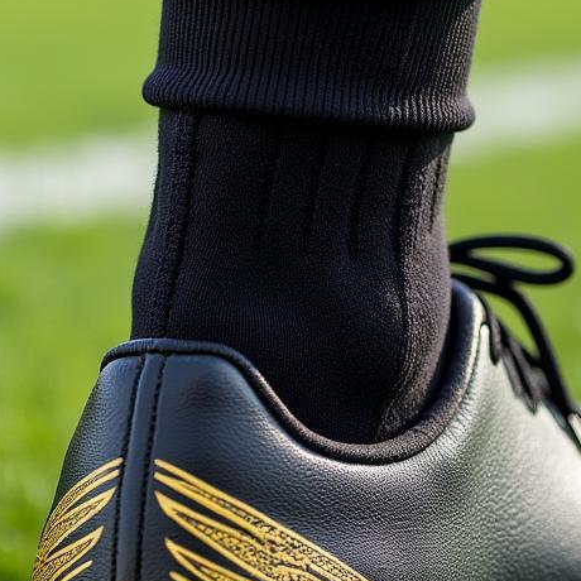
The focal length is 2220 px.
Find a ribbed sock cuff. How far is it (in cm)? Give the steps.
Position in the image: (320, 53)
Opposite edges: (159, 48), (470, 58)
Apparent size = √((470 - 159)² + (58 - 48)²) = 311 px
Physical size ≈ 9.3 cm
Depth = focal length × physical size / apparent size = 2220 × 9.3 / 311 = 66.4 cm
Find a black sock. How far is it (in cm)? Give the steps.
Position in the image: (303, 260)
Opposite edges: (161, 126), (432, 382)
Apparent size = √((432 - 161)² + (382 - 126)²) = 373 px
Physical size ≈ 11.5 cm
Depth = focal length × physical size / apparent size = 2220 × 11.5 / 373 = 68.4 cm
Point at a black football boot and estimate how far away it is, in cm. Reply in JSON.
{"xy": [350, 547], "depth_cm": 67.5}
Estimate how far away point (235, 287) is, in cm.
68.4
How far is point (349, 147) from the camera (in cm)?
68.1
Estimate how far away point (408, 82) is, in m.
0.677
